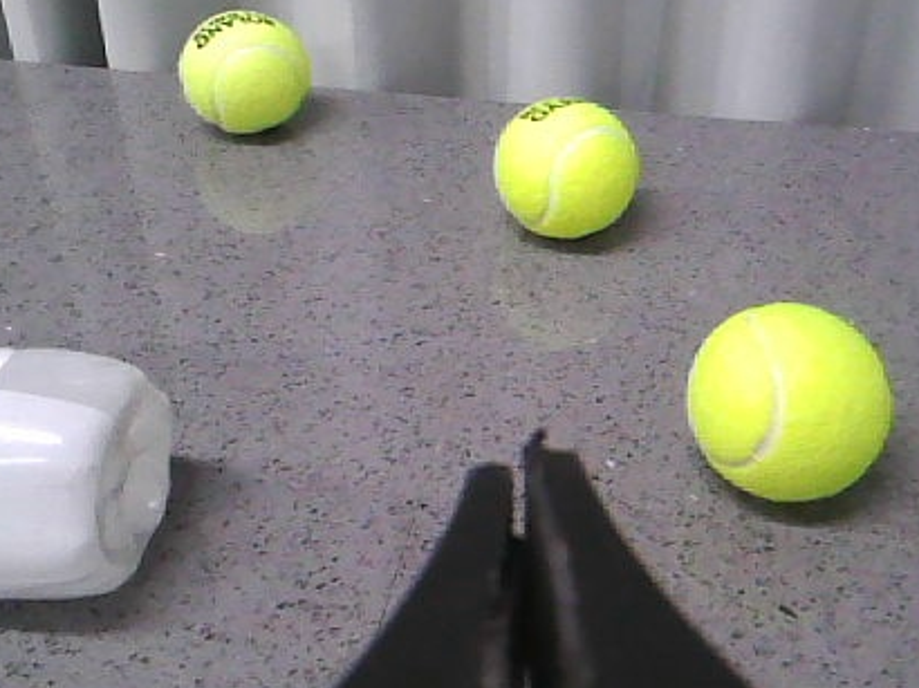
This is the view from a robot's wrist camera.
Input: How wide is the tennis ball near 790,393 from the gripper's point of view?
Output: Approximately 6.5 cm
Input: Find the depth of the tennis ball near 790,393.
Output: Approximately 35.3 cm
